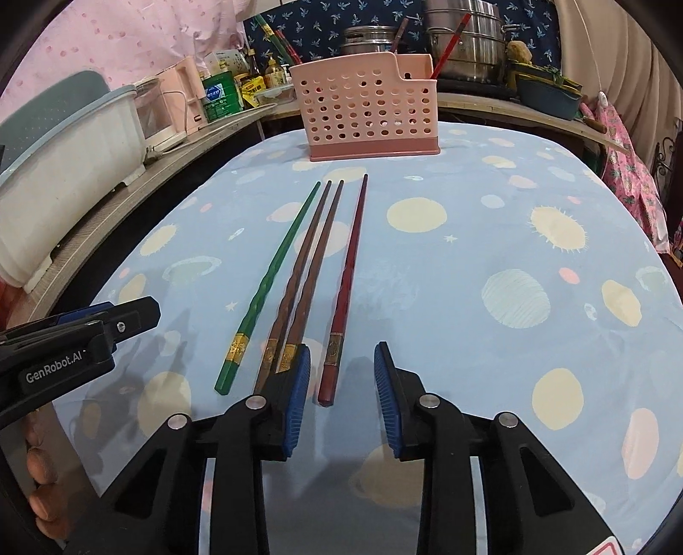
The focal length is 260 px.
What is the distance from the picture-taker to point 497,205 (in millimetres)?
208

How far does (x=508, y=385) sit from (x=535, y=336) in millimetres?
37

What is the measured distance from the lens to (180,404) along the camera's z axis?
129 millimetres

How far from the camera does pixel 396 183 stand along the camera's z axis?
0.847 ft

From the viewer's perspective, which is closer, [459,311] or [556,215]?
[459,311]

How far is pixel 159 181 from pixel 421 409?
0.447 metres

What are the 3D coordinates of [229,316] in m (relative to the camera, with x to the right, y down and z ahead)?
(-0.080, 0.020, 0.173)

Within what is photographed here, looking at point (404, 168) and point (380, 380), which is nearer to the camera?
point (380, 380)

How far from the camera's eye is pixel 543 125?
44.6 cm

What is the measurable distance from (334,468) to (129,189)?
47.0 cm

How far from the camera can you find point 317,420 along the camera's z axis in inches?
4.60

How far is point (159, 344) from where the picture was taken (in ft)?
0.541

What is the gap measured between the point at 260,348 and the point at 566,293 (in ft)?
0.675

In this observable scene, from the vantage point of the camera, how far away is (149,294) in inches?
8.22

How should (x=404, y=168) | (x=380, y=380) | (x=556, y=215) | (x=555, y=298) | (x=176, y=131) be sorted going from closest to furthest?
(x=380, y=380) → (x=555, y=298) → (x=556, y=215) → (x=404, y=168) → (x=176, y=131)

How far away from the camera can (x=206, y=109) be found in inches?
23.95

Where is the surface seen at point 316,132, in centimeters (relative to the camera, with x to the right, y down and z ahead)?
(-3.8, -21.0, 31.7)

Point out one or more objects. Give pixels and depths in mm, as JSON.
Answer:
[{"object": "red chopstick", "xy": [346, 282], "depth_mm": 173}, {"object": "pink holder", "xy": [367, 115], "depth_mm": 288}]
